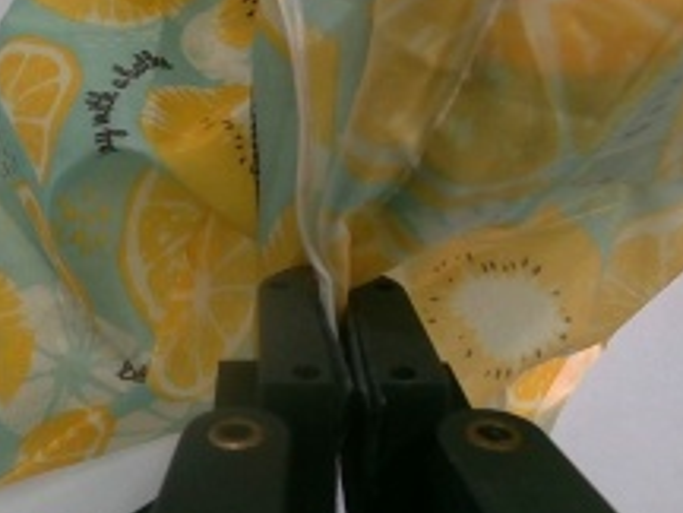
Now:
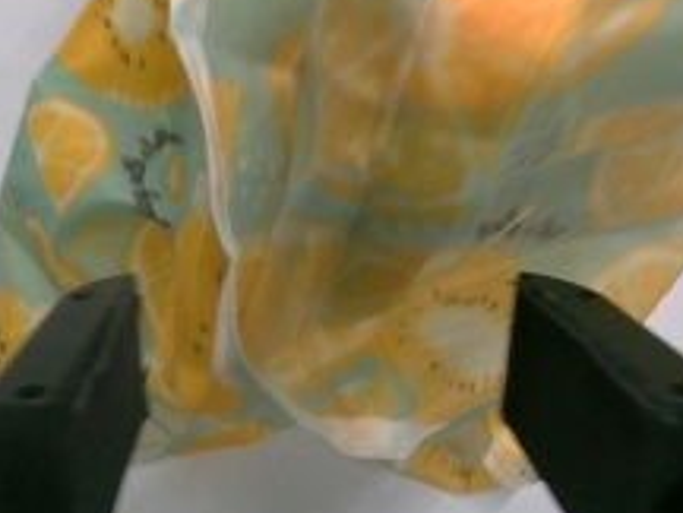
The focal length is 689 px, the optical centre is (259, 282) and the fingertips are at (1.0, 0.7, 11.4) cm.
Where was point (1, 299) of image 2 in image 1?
out of view
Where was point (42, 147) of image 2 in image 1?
[9, 102]
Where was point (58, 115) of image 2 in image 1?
[22, 57]
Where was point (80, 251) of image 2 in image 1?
[72, 222]
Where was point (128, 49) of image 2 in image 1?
out of view
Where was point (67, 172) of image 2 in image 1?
[35, 127]
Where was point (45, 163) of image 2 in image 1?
[16, 121]
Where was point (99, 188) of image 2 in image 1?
[67, 139]
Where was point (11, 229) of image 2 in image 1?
[0, 200]
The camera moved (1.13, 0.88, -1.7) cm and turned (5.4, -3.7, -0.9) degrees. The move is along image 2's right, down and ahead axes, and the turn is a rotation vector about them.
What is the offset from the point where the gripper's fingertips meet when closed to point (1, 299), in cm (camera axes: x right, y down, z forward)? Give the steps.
Match in image 1: out of view, so can't triangulate
Depth by eye ≈ 16.1 cm
Right of the camera = (x − centre x) × depth ÷ focal length = (1 − 259) × 16.1 ÷ 689 = -6.0 cm
Down from the camera = (y − centre y) × depth ÷ focal length = (299 − 282) × 16.1 ÷ 689 = 0.4 cm
Offset = (right, down, depth) − fingertips = (-6.0, 0.4, 16.1) − (1.0, 0.7, 11.4) = (-7.0, -0.3, 4.7) cm
Would closing now pinch that exact spot? no
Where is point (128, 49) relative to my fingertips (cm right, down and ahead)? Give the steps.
Match in image 1: out of view, so can't triangulate
Depth by eye ≈ 16.8 cm
Right of the camera = (x − centre x) × depth ÷ focal length = (128 − 259) × 16.8 ÷ 689 = -3.2 cm
Down from the camera = (y − centre y) × depth ÷ focal length = (49 − 282) × 16.8 ÷ 689 = -5.7 cm
Offset = (right, down, depth) − fingertips = (-3.2, -5.7, 16.8) − (1.0, 0.7, 11.4) = (-4.2, -6.4, 5.4) cm
Would closing now pinch that exact spot? no
